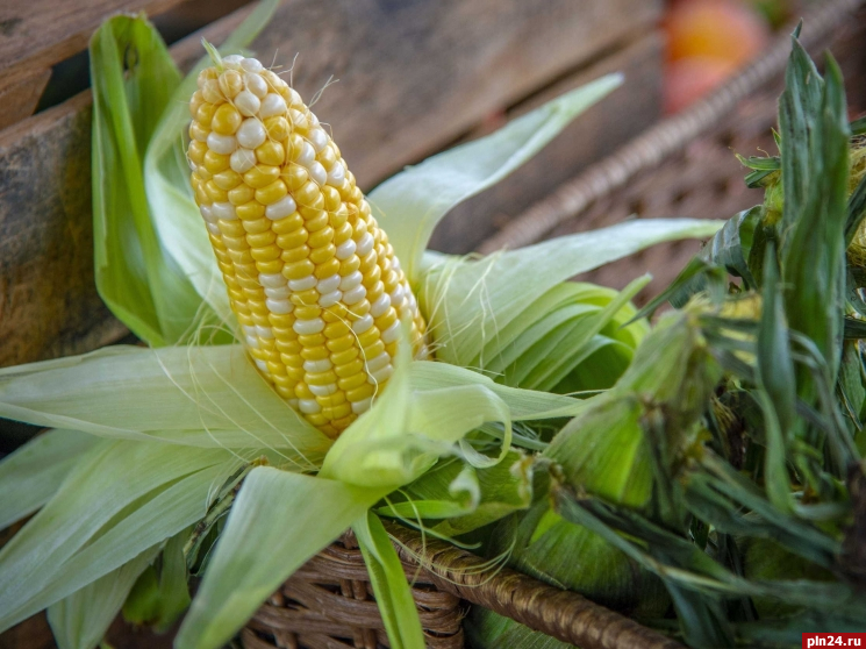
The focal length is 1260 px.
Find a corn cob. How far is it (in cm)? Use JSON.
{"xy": [295, 244], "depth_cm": 45.7}
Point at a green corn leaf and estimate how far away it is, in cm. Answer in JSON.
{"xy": [122, 183], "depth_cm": 54.0}
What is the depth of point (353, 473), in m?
0.434
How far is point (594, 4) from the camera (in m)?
0.784
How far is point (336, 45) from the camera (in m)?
0.645
